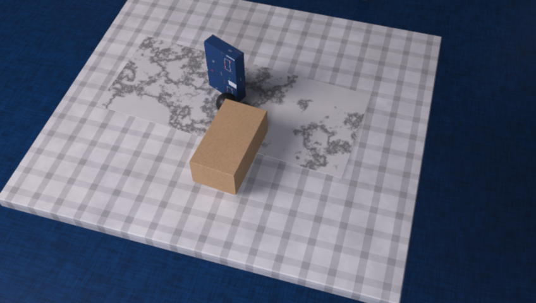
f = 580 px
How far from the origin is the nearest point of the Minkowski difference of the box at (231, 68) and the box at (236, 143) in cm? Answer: 4 cm
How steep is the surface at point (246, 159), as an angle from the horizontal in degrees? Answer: 89 degrees
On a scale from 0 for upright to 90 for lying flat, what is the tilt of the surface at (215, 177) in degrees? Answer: 0 degrees
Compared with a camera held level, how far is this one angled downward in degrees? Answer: 54 degrees
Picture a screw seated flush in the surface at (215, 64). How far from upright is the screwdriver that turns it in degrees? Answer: 90 degrees
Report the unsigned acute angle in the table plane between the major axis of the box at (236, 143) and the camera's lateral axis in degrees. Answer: 69 degrees
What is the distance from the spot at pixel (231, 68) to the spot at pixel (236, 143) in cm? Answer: 16 cm
